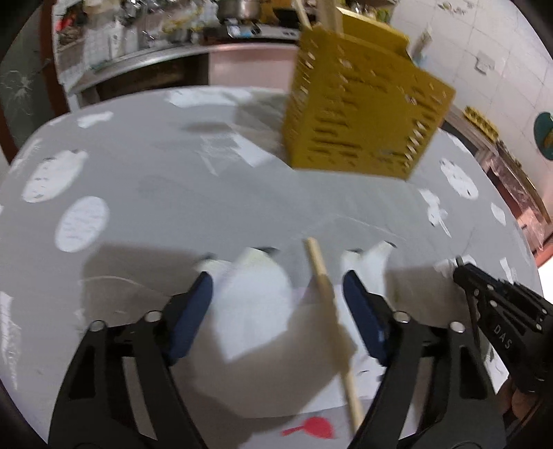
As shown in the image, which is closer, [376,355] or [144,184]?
[376,355]

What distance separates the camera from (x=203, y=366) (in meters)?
0.09

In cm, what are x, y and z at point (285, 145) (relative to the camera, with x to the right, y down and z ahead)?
(0.9, -7.6, 21.2)

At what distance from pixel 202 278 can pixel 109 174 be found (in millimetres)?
157

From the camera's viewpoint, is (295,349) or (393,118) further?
(393,118)

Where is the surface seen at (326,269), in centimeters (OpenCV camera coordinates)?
(3.3, 3.3, 13.8)

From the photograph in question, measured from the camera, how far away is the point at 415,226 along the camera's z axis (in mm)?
175

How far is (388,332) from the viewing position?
0.07 m

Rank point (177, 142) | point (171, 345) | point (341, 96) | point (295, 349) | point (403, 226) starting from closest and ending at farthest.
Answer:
1. point (171, 345)
2. point (295, 349)
3. point (341, 96)
4. point (403, 226)
5. point (177, 142)

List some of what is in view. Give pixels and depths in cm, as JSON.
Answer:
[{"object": "yellow slotted utensil holder", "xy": [363, 114], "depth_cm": 15.4}, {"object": "pale wooden chopstick", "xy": [324, 293], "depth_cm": 12.7}]

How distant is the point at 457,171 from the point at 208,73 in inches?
37.63

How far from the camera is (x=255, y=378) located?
0.09 metres

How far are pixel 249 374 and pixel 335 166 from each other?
187 mm

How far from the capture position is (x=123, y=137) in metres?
0.19

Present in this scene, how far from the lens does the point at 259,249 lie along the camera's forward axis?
14.0 centimetres

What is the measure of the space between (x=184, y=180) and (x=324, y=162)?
12.7cm

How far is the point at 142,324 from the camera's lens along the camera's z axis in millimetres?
63

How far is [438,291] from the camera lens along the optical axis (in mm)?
136
